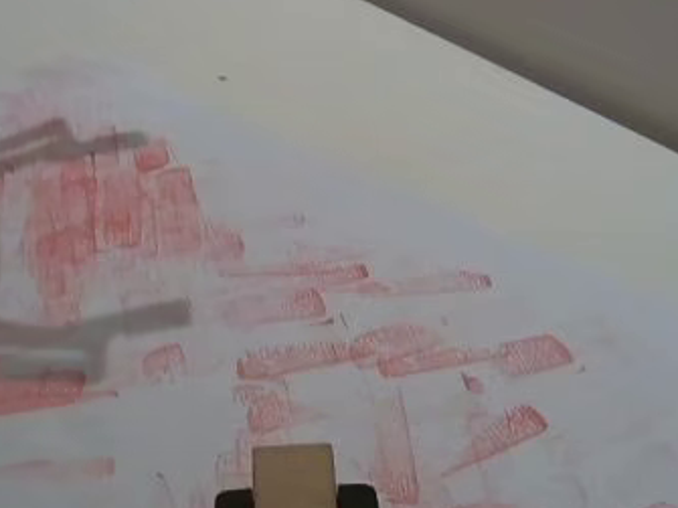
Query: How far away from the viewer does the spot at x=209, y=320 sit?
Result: Roughly 23.0cm.
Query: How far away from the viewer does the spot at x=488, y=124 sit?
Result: Roughly 29.0cm.
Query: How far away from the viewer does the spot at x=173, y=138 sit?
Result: Roughly 27.7cm.
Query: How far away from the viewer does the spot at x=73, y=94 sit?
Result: Roughly 29.1cm.
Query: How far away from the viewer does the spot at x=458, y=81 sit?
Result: Roughly 30.5cm.
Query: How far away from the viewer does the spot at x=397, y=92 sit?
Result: Roughly 29.8cm.
